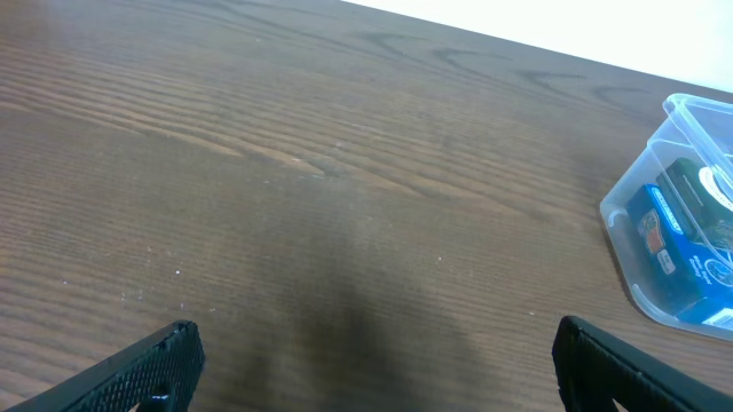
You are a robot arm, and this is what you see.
How far do I need to slide sideways to line up with the blue box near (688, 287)? -> right by 186 mm
What advance is still needed to bring the fingertips level with the blue box? -> ~101 mm
